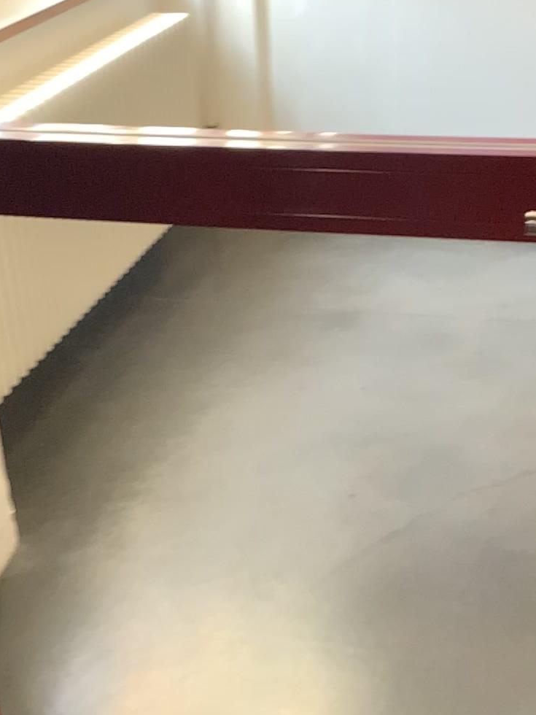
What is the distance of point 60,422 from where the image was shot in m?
2.95

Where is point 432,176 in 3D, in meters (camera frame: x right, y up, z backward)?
(0.16, 0.18, -1.17)

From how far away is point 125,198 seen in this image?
1.28 metres

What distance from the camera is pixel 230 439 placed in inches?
112

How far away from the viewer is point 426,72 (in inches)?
151

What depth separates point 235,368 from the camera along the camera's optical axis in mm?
3152

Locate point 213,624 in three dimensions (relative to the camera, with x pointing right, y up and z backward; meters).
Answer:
(-0.10, -0.51, -2.23)

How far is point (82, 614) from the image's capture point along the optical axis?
2269 millimetres

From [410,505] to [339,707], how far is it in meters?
0.64

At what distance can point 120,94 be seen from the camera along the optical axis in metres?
3.39

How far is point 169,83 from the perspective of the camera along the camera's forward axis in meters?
3.68

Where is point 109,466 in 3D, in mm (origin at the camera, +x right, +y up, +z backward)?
(-372, -256, -2755)

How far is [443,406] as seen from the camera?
2.92 m
